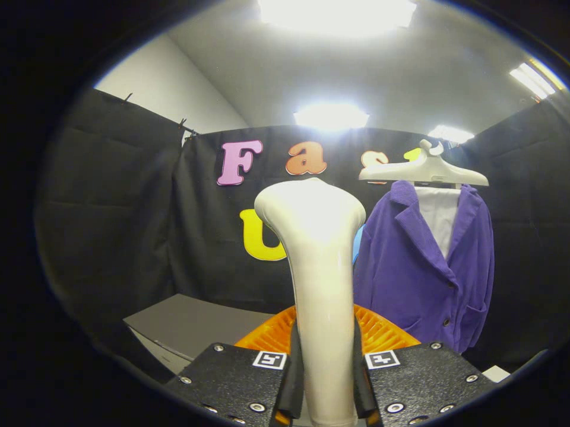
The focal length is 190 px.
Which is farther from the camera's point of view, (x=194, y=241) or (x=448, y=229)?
(x=194, y=241)

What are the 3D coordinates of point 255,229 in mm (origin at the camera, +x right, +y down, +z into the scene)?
(-159, 94, 1025)

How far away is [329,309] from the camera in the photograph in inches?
3.71

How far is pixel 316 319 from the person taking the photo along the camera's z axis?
9.2 cm

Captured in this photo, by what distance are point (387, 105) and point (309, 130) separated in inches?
75.94

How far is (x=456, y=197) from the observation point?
33.3 centimetres

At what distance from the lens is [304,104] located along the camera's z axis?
2364mm

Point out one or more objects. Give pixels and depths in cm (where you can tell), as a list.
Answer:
- pale hanger (423,170)
- black cloth wall (119,201)
- steamer (316,267): 10.9 cm
- grey box (189,323): 40.8 cm
- white ceiling (415,77)
- purple jacket (422,272): 32.4 cm

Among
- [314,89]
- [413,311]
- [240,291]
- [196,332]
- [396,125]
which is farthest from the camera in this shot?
[396,125]

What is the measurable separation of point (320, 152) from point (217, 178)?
0.606 meters

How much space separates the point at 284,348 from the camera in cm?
7.5

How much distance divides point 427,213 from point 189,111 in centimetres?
200.9

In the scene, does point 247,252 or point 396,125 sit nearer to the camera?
point 247,252

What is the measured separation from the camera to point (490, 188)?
1.808 ft

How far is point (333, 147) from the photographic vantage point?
1048 millimetres

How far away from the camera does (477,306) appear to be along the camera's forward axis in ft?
0.808

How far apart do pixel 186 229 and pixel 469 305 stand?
1.232 meters

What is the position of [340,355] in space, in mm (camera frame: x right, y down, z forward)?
(24, 88, 74)
